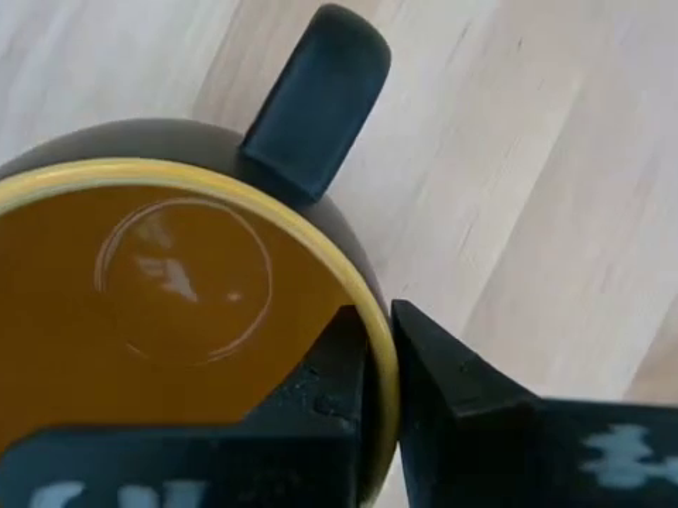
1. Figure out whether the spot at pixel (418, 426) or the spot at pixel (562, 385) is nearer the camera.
The spot at pixel (418, 426)
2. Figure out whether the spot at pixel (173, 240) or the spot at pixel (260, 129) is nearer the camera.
The spot at pixel (260, 129)
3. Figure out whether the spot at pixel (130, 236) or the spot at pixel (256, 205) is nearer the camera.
The spot at pixel (256, 205)
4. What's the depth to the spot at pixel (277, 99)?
Approx. 8.5 centimetres
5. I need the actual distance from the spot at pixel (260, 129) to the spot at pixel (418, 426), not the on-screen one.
Approx. 5.9 centimetres
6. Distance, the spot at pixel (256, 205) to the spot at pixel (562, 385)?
Approx. 20.1 centimetres
